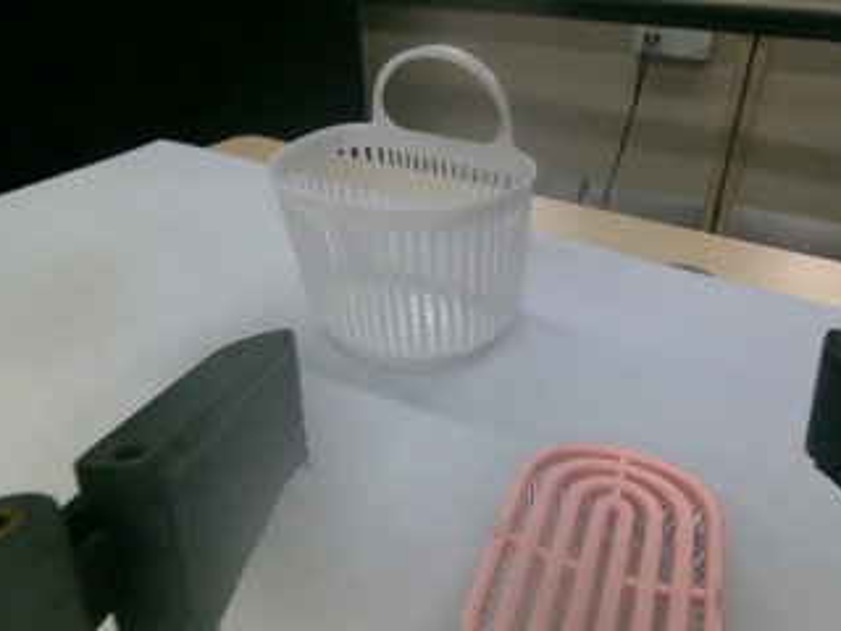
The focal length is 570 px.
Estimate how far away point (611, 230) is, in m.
0.48
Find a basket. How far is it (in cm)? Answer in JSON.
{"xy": [408, 258], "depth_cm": 26.1}
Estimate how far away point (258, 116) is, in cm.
156.8
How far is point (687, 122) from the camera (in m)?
1.38
